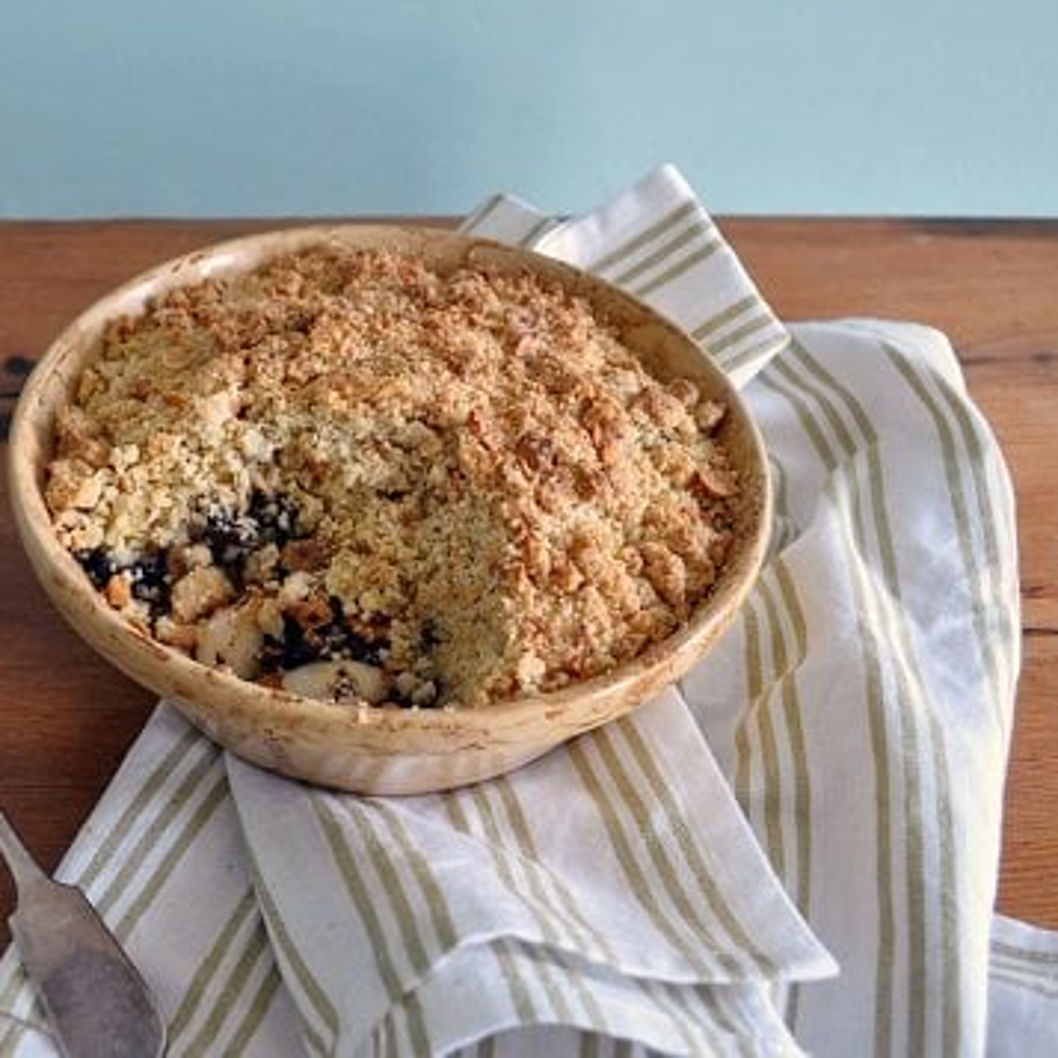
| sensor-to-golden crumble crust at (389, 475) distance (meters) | 0.667 |
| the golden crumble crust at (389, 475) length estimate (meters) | 0.193 |
